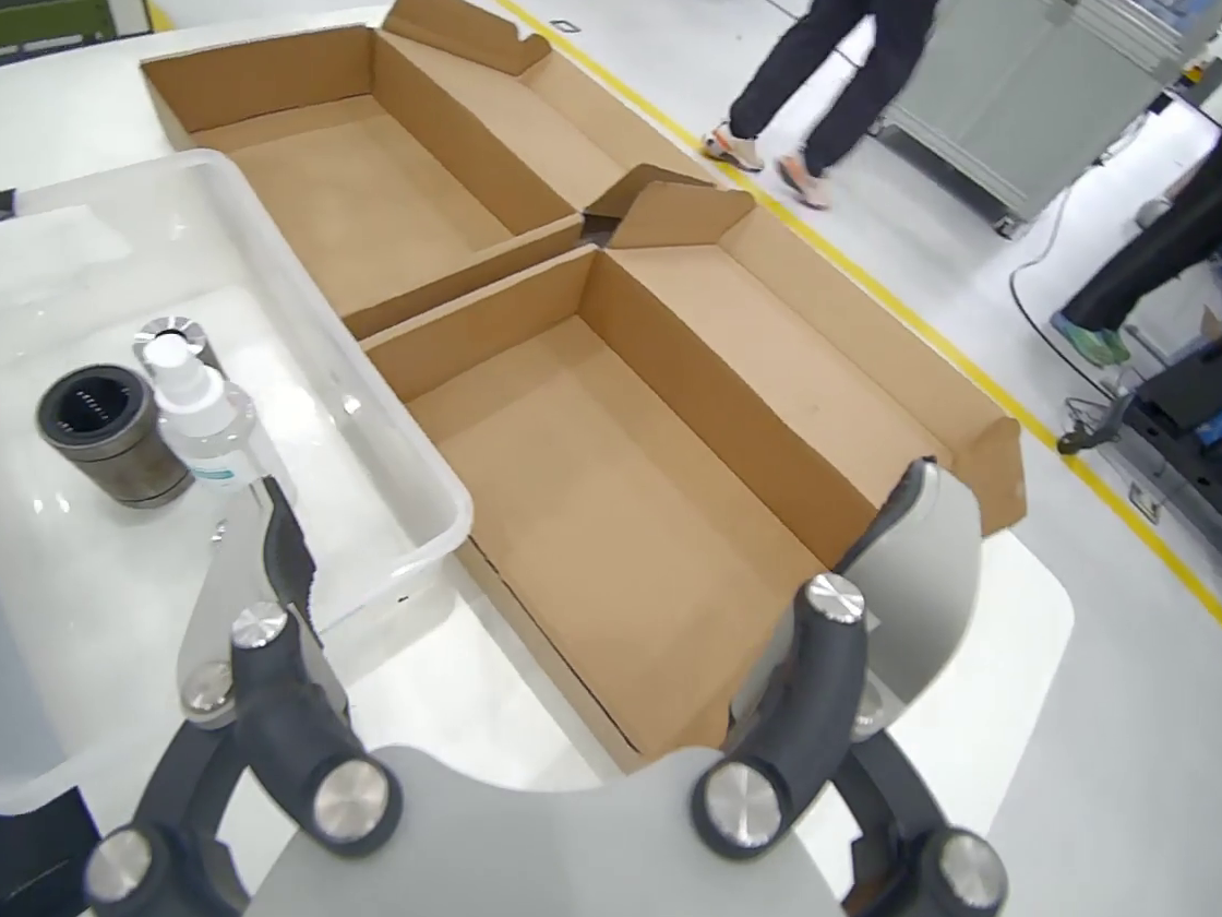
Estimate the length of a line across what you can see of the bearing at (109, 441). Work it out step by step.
Real span ≈ 7.9 cm
Edges: (76, 370), (140, 506)
Span in pixels = √((140 − 76)² + (506 − 370)²) = 150 px
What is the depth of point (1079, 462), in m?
1.439
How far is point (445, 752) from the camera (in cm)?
26.8
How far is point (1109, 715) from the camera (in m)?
1.032
